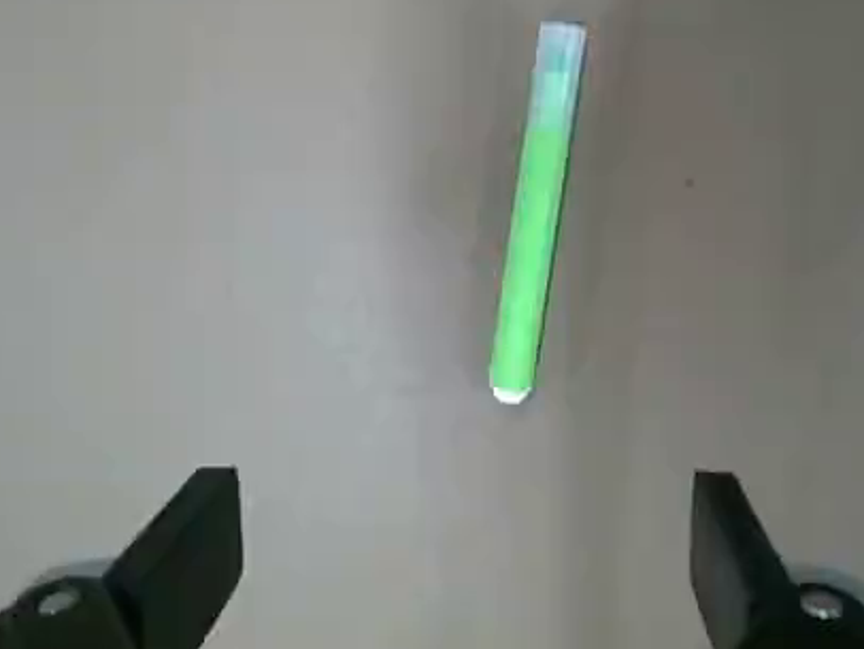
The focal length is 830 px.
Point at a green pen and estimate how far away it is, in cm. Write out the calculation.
Pixel: (535, 215)
Opposite edges: (507, 403), (565, 23)
Apparent size = sqrt((565 - 507)**2 + (403 - 23)**2) = 384 px
Actual size ~ 13.3 cm
Depth = focal length * actual size / apparent size = 830 * 13.3 / 384 = 28.7 cm
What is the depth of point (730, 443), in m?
0.30
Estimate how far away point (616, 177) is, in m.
0.28
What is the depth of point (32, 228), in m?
0.29
